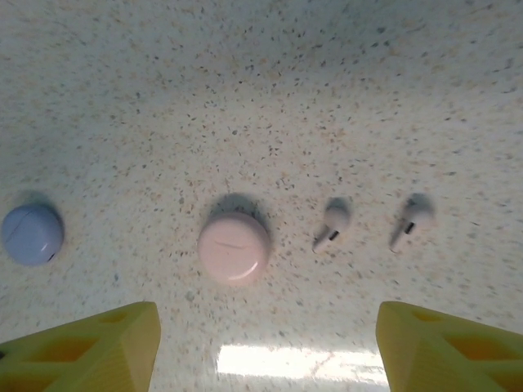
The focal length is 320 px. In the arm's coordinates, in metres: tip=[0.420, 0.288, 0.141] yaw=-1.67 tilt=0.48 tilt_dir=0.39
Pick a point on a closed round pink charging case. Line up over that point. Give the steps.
Closed round pink charging case: pixel (234, 247)
Going straight down, the gripper lands at: (311, 244)
Gap right in the image: about -0.047 m
Gap up in the image: about -0.001 m
Image right, in the arm's axes = (cos(yaw), sin(yaw)) = (cos(-1.67), sin(-1.67)) = (-0.099, -0.995)
Image up, in the arm's axes = (-sin(yaw), cos(yaw)) = (0.995, -0.099)
Move = gap right * image right + gap up * image up = -0.047 * (-0.099, -0.995) + (-0.001) * (0.995, -0.099) = (0.004, 0.047) m
New position = tip + move = (0.420, 0.288) + (0.004, 0.047) = (0.424, 0.335) m
Length of the move = sqrt(0.004^2 + 0.047^2) = 0.047 m
Lined up before the move (within 0.02 m)? 0.047 >= 0.02, so no
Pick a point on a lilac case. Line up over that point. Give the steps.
Lilac case: pixel (31, 232)
Going straight down, the gripper lands at: (311, 244)
Gap right in the image: about -0.211 m
Gap up in the image: about 0.005 m
Image right, in the arm's axes = (cos(yaw), sin(yaw)) = (cos(-1.67), sin(-1.67)) = (-0.099, -0.995)
Image up, in the arm's axes = (-sin(yaw), cos(yaw)) = (0.995, -0.099)
Move = gap right * image right + gap up * image up = -0.211 * (-0.099, -0.995) + 0.005 * (0.995, -0.099) = (0.026, 0.209) m
New position = tip + move = (0.420, 0.288) + (0.026, 0.209) = (0.446, 0.497) m
Length of the move = sqrt(0.026^2 + 0.209^2) = 0.211 m
Lined up before the move (within 0.02 m)? 0.211 >= 0.02, so no
